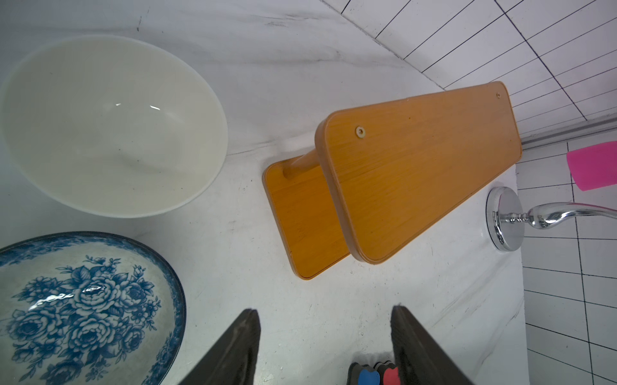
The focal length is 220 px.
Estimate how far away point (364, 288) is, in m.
0.31
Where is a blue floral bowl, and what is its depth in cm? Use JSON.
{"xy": [83, 310], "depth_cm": 16.3}
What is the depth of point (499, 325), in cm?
47.8
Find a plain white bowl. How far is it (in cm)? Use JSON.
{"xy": [110, 126], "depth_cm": 18.6}
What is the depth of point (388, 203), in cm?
14.8
